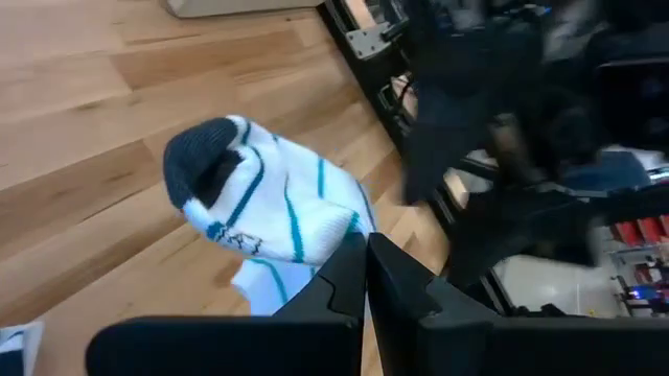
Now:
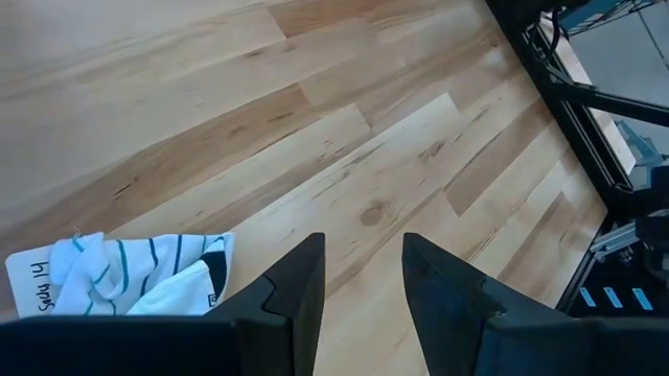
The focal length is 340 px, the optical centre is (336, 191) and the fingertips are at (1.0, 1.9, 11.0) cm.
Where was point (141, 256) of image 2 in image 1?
out of view
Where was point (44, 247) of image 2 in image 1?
out of view
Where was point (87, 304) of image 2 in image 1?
out of view
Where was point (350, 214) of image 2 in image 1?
[203, 277]
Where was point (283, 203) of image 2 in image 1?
[120, 272]
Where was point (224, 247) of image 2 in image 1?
[23, 342]
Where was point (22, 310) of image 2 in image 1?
out of view
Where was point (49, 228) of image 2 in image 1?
out of view
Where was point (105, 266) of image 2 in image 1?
out of view
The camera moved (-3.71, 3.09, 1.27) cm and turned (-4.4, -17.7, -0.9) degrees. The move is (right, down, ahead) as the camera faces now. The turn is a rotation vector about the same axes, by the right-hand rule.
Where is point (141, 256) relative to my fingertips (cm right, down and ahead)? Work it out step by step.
Match in image 1: out of view, so can't triangulate
Estimated depth ≈ 23.2 cm
Right of the camera ≈ -13.5 cm
Down from the camera ≈ 4.5 cm
Offset = (right, down, depth) - fingertips = (-13.5, 4.5, 23.2) - (1.0, 1.9, 11.0) = (-14.5, 2.6, 12.2) cm
If I closed now, would that point be between the fingertips? no
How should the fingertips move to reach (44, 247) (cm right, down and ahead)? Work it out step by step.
Match in image 1: out of view, so can't triangulate
Estimated depth ≈ 21.3 cm
Right of the camera ≈ -18.6 cm
Down from the camera ≈ 3.6 cm
Offset = (right, down, depth) - fingertips = (-18.6, 3.6, 21.3) - (1.0, 1.9, 11.0) = (-19.6, 1.7, 10.3) cm
If I closed now, would that point be between the fingertips? no
